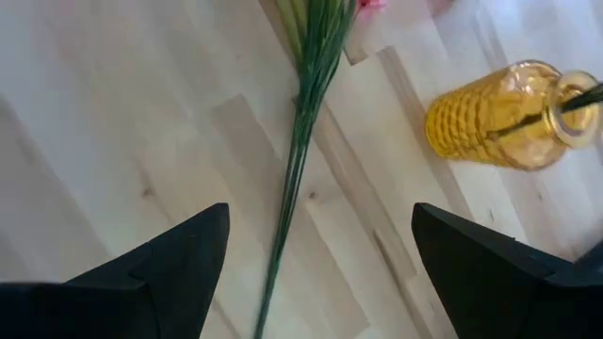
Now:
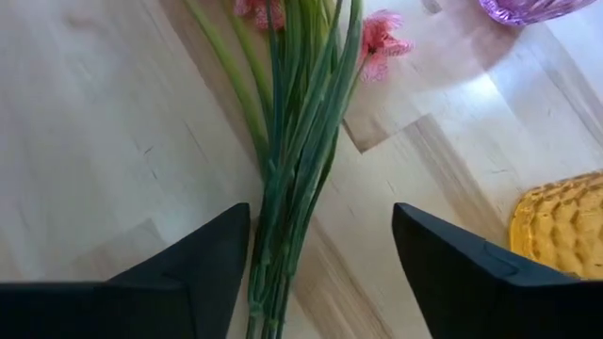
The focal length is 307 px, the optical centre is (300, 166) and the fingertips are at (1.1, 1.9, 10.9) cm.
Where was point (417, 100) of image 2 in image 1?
[387, 35]
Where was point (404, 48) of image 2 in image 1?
[382, 5]
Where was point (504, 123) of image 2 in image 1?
[436, 53]
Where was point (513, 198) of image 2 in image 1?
[431, 98]
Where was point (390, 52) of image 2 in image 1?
[374, 4]
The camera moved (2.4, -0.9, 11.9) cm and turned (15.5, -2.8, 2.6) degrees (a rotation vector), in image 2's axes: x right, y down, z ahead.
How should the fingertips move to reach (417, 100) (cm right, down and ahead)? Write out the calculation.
Match in image 1: (387, 35)
Lens distortion: small
With the camera's turn undone = (387, 35) rotated by (-15.5, 2.8, -2.6) degrees = (392, 120)
Shift in x = 392 − 417 = -25 px
Pixels from centre = 392 − 300 = 92 px
Depth = (focal length × move right − pixels from centre × move ahead) ÷ shift = (307 × 2.4 − 92 × 11.9) ÷ (-25) = (736.8 − 1094.8) ÷ (-25) = -358 ÷ (-25) = 14.3 cm
Right of the camera = (x − centre x) × depth ÷ focal length = (417 − 300) × 14.3 ÷ 307 = 5.4 cm
Down from the camera = (y − centre y) × depth ÷ focal length = (100 − 166) × 14.3 ÷ 307 = -3.1 cm
Offset = (right, down, depth) − fingertips = (5.4, -3.1, 14.3) − (1.1, 1.9, 10.9) = (4.3, -5.0, 3.4) cm
If I closed now, would that point be between the fingertips? no
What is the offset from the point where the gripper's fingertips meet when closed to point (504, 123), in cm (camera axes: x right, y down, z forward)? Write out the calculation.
Match in image 1: (436, 53)
Lens distortion: small
With the camera's turn undone = (436, 53) rotated by (-15.5, 2.8, -2.6) degrees = (442, 133)
Shift in x = 442 − 504 = -62 px
Pixels from centre = 442 − 300 = 142 px
Depth = (focal length × move right − pixels from centre × move ahead) ÷ shift = (307 × 2.4 − 142 × 11.9) ÷ (-62) = (736.8 − 1689.8) ÷ (-62) = -953 ÷ (-62) = 15.4 cm
Right of the camera ≈ 10.4 cm
Down from the camera ≈ -2.2 cm
Offset = (right, down, depth) − fingertips = (10.4, -2.2, 15.4) − (1.1, 1.9, 10.9) = (9.3, -4.1, 4.5) cm
If I closed now, would that point be between the fingertips? no
